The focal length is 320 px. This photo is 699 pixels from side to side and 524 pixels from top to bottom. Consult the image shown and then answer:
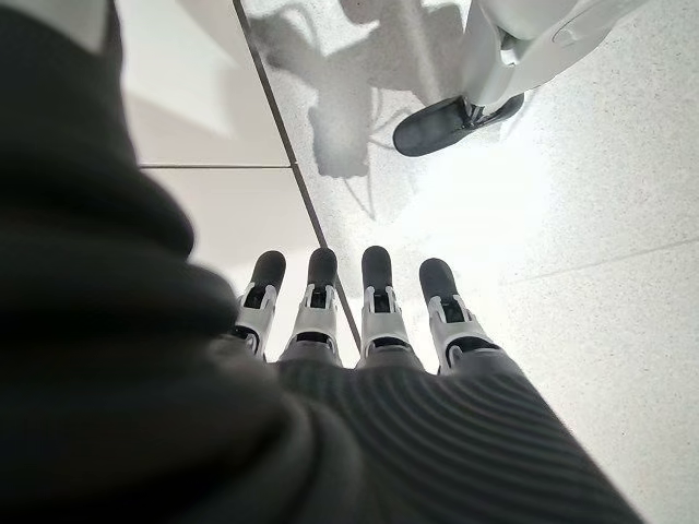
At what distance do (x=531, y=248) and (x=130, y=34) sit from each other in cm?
54.4

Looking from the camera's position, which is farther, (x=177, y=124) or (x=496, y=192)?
(x=496, y=192)

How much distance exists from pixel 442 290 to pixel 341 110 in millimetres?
467

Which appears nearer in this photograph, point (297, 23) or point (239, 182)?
point (239, 182)

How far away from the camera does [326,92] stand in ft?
1.659

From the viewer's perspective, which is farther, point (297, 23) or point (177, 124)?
point (297, 23)

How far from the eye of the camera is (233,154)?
0.339 metres

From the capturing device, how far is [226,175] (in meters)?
0.317

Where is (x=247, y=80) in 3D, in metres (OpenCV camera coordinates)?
(-0.093, -0.234, 0.412)

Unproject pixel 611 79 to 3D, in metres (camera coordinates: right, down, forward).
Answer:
(0.387, -0.246, 0.419)

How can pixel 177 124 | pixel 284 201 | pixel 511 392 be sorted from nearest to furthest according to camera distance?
pixel 511 392, pixel 177 124, pixel 284 201

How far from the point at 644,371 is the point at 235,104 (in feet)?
2.289

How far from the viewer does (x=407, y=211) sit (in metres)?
0.517

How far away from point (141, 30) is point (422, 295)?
0.487m

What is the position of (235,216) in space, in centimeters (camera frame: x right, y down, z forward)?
(-8.2, -4.6, 31.2)

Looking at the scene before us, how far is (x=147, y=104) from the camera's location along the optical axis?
9.76 inches

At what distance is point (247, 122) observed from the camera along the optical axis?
38.3 centimetres

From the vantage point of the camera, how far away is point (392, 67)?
0.474 meters

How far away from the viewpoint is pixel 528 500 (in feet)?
0.156

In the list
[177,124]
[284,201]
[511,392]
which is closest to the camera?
[511,392]

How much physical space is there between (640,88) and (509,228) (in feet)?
0.776

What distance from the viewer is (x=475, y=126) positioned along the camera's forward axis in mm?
449

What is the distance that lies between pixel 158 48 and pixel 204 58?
70 millimetres
